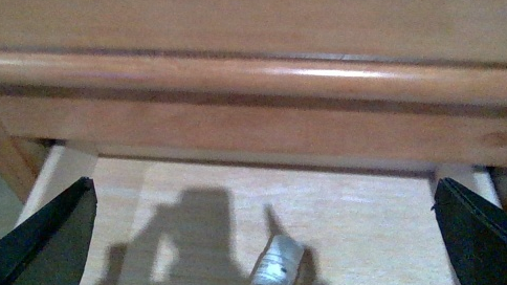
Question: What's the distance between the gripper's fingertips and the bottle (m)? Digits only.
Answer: 0.240

